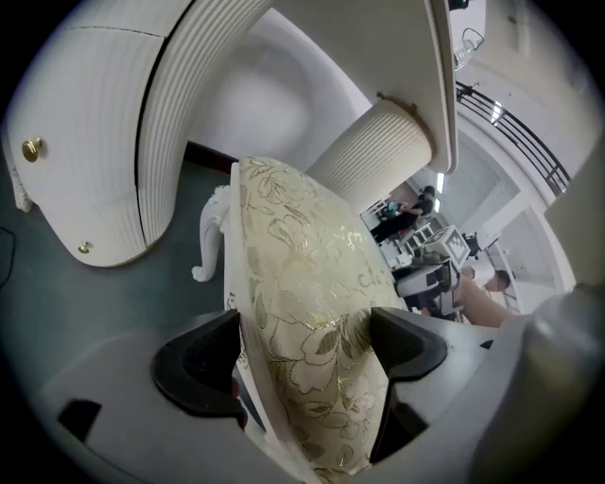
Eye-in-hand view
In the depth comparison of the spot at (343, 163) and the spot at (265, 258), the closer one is the spot at (265, 258).
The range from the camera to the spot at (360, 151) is 386 millimetres.
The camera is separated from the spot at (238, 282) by 91 millimetres.
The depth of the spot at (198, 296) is 316 millimetres.
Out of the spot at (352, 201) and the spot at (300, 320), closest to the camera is the spot at (300, 320).
